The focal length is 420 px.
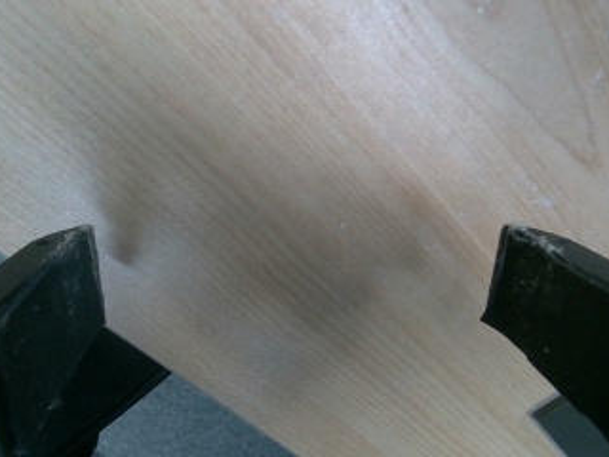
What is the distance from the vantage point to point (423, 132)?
0.104 m

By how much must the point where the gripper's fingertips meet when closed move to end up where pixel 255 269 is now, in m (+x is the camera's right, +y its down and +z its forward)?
(-0.013, 0.004, -0.004)

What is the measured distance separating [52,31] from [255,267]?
0.071m

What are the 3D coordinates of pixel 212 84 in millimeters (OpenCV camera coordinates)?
(-21, -32, 92)

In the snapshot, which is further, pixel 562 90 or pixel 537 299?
pixel 562 90

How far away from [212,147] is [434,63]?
0.182 feet

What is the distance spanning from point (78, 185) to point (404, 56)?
0.082 meters

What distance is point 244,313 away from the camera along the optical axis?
0.369ft

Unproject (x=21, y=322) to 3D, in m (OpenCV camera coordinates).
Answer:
(-0.042, 0.014, 0.058)

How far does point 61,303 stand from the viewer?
0.070 meters

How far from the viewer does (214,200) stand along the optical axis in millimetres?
101

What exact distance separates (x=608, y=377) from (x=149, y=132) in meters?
0.098

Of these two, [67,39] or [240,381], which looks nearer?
[67,39]

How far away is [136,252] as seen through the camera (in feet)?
0.335

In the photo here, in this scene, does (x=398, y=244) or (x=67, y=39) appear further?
(x=398, y=244)

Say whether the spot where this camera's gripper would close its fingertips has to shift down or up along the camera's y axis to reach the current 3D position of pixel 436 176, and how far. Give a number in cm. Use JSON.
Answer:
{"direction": "up", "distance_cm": 2.0}

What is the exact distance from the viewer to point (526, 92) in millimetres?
104

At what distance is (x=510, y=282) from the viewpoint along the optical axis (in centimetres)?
8.5

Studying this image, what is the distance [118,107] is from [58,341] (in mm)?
52

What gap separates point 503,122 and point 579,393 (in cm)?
6.3

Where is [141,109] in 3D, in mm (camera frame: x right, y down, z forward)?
(-37, -27, 91)

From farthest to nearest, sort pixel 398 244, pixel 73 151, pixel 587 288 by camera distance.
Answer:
1. pixel 398 244
2. pixel 73 151
3. pixel 587 288

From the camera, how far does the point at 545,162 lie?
0.366 feet

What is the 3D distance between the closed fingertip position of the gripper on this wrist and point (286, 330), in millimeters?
23

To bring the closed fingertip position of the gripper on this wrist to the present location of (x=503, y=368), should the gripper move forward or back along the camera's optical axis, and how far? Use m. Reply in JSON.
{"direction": "forward", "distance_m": 0.019}

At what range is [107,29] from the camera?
8.5cm

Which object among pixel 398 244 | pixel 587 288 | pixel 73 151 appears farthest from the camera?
pixel 398 244
